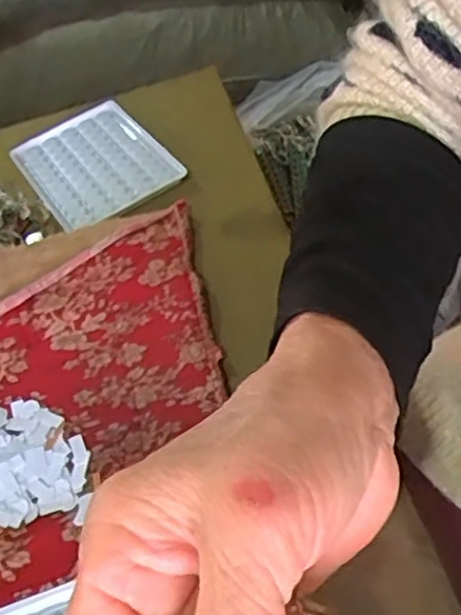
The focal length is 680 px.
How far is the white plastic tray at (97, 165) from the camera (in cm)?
50.4
